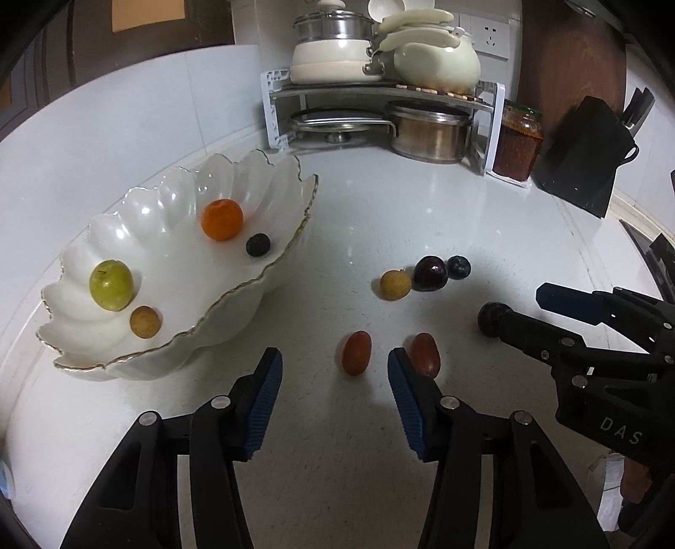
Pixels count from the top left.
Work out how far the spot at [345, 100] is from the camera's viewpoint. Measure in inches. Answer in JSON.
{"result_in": 20.2}
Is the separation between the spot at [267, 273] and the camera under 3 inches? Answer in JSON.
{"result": false}
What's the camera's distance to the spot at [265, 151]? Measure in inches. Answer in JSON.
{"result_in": 18.6}
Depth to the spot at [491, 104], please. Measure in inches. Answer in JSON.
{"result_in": 11.5}
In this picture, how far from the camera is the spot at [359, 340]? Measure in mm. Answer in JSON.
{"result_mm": 158}
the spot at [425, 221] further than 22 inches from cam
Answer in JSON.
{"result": false}
